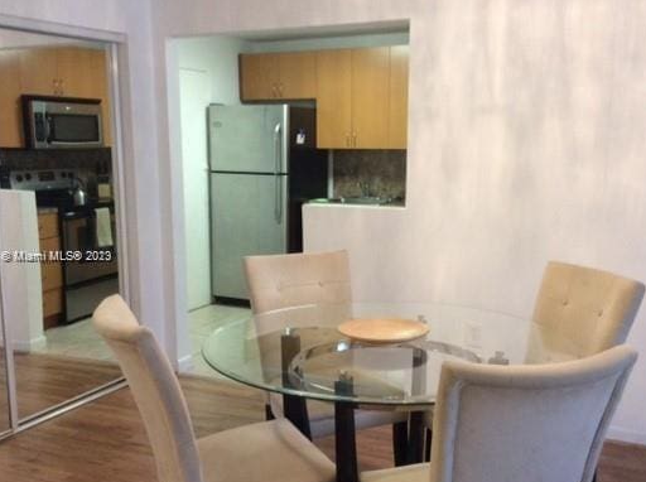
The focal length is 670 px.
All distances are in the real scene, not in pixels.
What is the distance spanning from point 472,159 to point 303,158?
2.32 meters

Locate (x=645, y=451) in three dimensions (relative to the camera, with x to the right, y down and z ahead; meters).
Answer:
(1.49, 0.97, 3.04)

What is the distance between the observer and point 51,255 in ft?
11.7

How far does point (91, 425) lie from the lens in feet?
11.2

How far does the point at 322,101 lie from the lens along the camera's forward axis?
17.8 feet

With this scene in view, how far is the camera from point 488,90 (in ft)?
10.6

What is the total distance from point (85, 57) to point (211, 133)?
1884mm

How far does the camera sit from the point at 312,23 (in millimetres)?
3585

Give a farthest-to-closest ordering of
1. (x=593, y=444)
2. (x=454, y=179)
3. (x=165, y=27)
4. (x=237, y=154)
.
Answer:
(x=237, y=154), (x=165, y=27), (x=454, y=179), (x=593, y=444)

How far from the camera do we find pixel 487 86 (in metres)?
3.22

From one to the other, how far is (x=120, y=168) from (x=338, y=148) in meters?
2.03

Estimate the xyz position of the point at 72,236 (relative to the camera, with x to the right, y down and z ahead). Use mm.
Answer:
(-1362, -23, 3701)

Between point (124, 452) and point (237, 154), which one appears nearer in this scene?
point (124, 452)

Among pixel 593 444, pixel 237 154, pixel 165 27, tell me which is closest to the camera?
pixel 593 444

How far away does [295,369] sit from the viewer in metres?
2.10

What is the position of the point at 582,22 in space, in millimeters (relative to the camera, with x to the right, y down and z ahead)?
(1151, -972, 2982)

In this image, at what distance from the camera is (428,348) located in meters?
2.31

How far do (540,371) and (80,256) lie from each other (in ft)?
9.90

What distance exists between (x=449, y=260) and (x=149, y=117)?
195 centimetres

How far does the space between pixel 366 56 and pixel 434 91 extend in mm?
1996

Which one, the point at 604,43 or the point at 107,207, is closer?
the point at 604,43

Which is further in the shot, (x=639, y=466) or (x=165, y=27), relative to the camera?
(x=165, y=27)

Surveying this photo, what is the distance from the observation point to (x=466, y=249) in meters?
3.38
